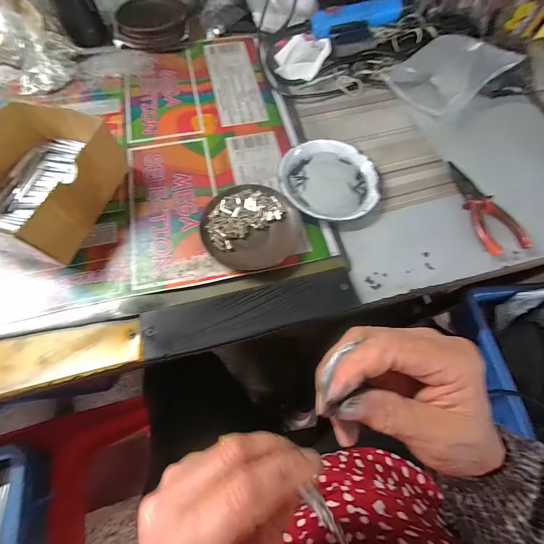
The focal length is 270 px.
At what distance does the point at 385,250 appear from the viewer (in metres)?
0.33

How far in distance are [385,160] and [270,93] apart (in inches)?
8.44

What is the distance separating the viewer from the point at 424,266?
1.055 feet

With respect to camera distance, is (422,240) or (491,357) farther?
(491,357)

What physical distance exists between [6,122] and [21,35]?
0.22 metres

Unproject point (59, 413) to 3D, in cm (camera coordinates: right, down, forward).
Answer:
(-63.9, 42.5, 80.6)

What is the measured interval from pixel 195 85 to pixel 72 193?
0.28 meters

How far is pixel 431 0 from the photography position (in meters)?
0.52

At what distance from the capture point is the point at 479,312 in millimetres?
396

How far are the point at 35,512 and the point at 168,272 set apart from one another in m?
0.33

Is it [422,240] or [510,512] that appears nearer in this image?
[510,512]

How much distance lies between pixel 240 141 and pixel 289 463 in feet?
1.26

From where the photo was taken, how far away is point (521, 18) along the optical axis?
482 millimetres

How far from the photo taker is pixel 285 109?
16.37 inches

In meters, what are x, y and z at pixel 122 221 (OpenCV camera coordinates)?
(-0.183, -0.061, 0.329)

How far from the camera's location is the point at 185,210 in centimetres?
34.0

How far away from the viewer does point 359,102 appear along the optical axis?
431 millimetres

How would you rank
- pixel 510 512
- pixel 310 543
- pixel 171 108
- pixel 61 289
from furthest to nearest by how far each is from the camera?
pixel 171 108, pixel 61 289, pixel 310 543, pixel 510 512

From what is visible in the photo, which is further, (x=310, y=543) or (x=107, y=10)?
(x=107, y=10)

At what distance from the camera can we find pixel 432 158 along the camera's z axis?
15.37 inches

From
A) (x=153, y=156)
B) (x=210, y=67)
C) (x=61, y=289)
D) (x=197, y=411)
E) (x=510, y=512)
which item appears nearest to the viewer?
(x=510, y=512)

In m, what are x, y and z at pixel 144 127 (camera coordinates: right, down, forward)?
(-0.188, -0.214, 0.395)

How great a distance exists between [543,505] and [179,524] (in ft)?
0.83
